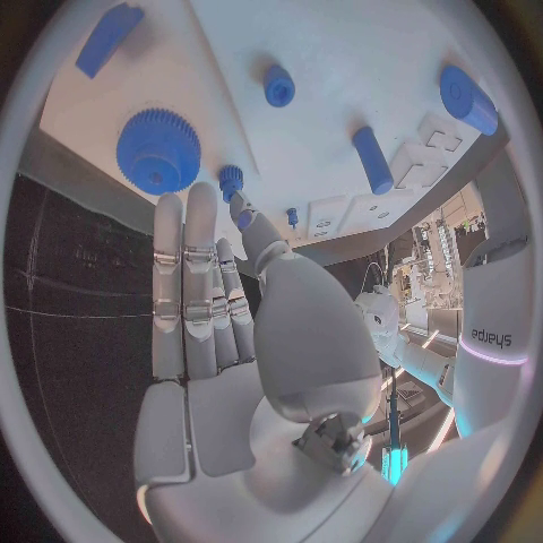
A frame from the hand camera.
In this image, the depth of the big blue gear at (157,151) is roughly 0.067 metres.
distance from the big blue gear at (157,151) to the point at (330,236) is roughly 0.324 metres
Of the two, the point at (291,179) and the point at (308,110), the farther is the point at (291,179).
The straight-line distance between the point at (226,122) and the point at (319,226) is 0.201 metres.
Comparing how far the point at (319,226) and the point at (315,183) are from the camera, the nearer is the point at (315,183).
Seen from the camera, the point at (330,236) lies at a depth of 0.317 metres.
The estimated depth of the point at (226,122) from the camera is 0.080 metres.
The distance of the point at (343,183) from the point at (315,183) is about 0.037 metres.
